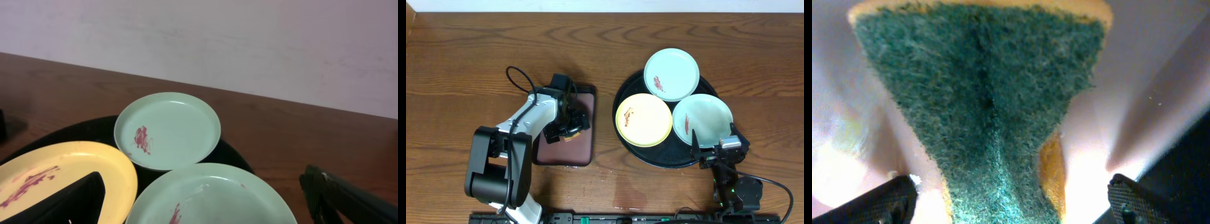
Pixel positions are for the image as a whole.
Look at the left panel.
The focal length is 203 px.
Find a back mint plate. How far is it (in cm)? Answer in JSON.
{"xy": [168, 130], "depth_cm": 37.4}
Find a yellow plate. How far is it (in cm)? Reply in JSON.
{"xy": [56, 180], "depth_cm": 26.9}
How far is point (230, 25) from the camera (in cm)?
51.8
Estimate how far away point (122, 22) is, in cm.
55.3
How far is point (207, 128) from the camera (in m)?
0.38
